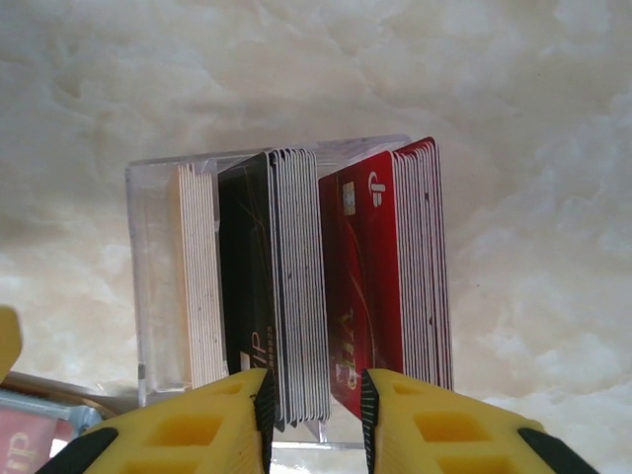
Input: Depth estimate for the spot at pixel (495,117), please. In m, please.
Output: around 0.189 m
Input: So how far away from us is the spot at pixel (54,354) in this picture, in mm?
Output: around 185 mm
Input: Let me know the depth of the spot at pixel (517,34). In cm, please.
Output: around 18.9 cm
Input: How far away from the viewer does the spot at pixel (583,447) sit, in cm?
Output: around 19.1 cm
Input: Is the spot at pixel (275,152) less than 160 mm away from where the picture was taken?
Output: yes
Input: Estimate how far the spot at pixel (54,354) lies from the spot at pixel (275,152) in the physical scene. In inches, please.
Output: around 6.0 in
